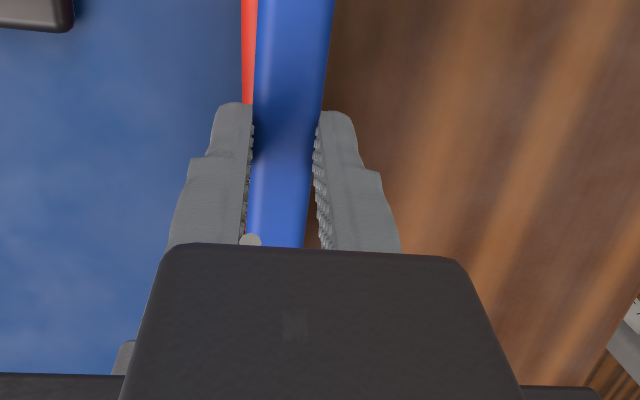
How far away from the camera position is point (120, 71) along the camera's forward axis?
0.177 m

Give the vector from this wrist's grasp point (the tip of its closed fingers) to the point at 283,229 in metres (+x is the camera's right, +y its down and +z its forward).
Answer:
(-0.001, 0.033, 0.008)

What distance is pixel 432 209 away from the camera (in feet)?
0.750

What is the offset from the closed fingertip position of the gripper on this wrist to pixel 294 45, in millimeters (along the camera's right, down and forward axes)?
(5, -20, -26)

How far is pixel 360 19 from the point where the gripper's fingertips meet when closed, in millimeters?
51

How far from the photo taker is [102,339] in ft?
0.814

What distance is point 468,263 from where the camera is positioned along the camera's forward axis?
24.8 cm

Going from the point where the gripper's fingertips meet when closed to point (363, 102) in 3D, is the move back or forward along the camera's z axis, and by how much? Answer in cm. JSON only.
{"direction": "forward", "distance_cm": 3.1}

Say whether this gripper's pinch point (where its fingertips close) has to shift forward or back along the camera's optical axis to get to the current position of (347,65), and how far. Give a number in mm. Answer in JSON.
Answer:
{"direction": "forward", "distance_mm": 23}

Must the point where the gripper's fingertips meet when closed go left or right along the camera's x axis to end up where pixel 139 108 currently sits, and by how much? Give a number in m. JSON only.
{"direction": "left", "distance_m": 0.054}

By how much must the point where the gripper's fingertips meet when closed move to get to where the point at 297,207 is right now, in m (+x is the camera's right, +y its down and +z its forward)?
(0.004, 0.025, 0.004)

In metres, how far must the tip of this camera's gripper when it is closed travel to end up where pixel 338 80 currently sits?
0.039

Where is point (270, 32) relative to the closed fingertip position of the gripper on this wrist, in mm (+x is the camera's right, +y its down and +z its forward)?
(-2, -23, -28)

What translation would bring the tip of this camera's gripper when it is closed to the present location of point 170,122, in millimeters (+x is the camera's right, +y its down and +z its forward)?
(-43, -6, 22)

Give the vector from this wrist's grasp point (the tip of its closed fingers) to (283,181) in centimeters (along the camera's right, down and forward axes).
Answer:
(0.0, 1.7, -0.2)

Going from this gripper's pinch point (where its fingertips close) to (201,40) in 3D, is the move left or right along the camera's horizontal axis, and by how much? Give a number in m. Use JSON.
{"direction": "left", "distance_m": 0.028}

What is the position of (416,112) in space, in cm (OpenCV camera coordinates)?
(3.8, -3.5, 20.2)

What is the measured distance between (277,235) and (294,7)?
7.6 centimetres

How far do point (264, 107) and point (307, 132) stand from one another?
15 mm

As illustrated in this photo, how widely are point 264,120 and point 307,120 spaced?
0.013 metres
